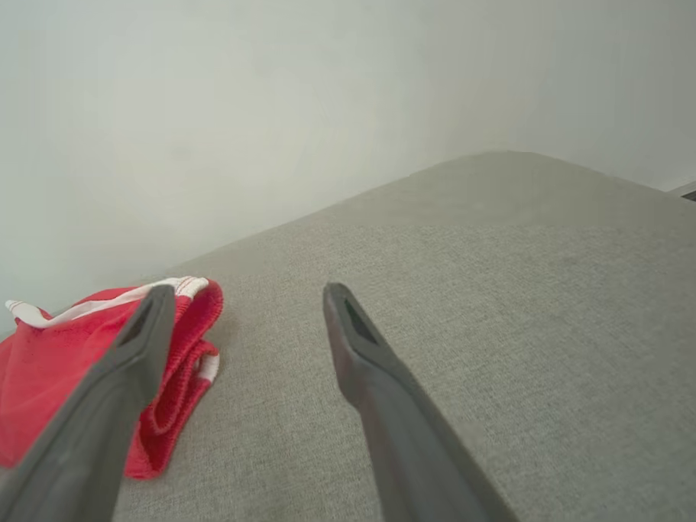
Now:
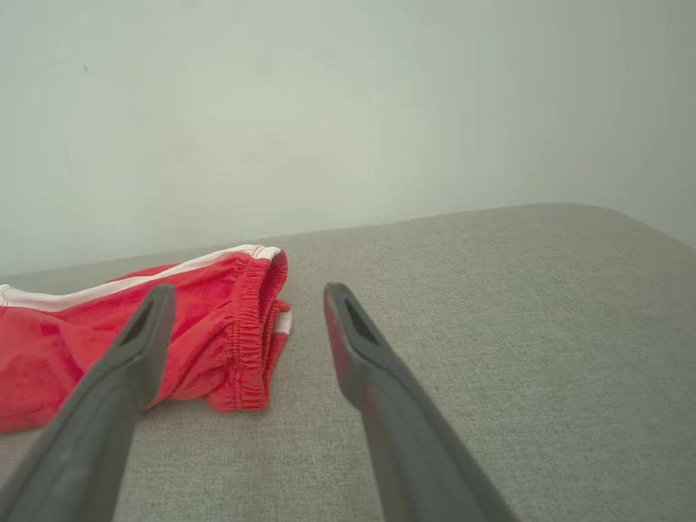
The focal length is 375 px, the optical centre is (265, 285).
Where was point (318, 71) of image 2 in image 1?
[200, 76]
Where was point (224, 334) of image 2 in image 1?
hidden
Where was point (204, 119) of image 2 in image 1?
[97, 151]
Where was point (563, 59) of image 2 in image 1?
[439, 13]
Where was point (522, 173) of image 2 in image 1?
[429, 134]
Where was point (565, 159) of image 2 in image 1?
[467, 110]
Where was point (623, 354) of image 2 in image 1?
[545, 307]
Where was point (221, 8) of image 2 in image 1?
[82, 33]
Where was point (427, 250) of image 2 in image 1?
[342, 237]
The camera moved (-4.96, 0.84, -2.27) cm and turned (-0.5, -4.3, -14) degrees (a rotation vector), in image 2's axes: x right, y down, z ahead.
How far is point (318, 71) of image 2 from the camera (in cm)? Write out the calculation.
In image 1: (200, 76)
Lens distortion: small
Corrected for the turn = (200, 76) rotated by (0.5, 4.3, 14) degrees = (281, 67)
Disparity in x = 281 - 318 = -37 px
Pixels from centre = 281 - 265 = 16 px
Depth = (focal length * move right - pixels from centre * move ahead) / disparity = (375 * (-4.96) - 16 * (-2.27)) / (-37) = (-1860 - (-36.32)) / (-37) = -1823.68 / (-37) = 49.3 cm
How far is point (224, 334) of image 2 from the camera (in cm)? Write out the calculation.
In image 1: hidden, so can't triangulate
Estimated depth ~ 20.3 cm
